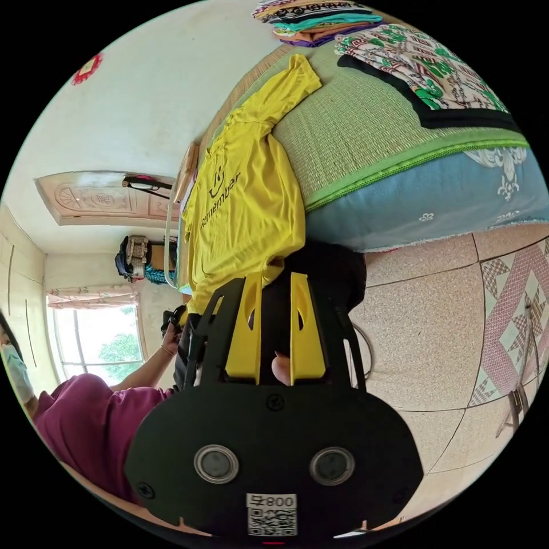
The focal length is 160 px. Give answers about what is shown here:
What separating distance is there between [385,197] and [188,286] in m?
0.80

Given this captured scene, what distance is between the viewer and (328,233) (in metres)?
0.22

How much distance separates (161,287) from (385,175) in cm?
319.1

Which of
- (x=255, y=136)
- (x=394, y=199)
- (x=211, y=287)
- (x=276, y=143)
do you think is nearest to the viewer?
(x=394, y=199)

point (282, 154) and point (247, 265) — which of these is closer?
point (282, 154)

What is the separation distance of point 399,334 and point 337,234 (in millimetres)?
546

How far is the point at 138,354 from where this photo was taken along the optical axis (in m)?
2.10

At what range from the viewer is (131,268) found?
5.294 feet

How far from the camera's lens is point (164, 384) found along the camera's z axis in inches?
85.60

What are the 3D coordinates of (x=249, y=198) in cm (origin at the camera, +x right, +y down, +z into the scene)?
(-4.7, -15.6, 28.8)

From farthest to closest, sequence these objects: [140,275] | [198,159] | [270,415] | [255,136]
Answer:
[140,275] > [198,159] > [255,136] > [270,415]

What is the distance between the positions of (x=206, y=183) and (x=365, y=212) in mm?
624

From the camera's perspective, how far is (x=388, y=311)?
52.3 cm

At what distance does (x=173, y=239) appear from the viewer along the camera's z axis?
2029 millimetres

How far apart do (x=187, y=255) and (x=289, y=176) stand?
2.318ft

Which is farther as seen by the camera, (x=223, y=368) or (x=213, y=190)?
(x=213, y=190)

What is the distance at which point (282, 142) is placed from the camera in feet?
0.76

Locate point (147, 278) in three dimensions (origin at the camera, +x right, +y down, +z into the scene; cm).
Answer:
(-215.7, 0.4, 223.8)

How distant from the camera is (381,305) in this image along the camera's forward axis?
54.5 cm

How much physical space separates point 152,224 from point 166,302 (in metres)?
1.48

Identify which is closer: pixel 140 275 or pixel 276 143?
pixel 276 143

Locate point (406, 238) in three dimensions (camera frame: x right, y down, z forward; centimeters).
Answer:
(22.9, -6.9, 21.4)

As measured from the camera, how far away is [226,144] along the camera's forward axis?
427mm
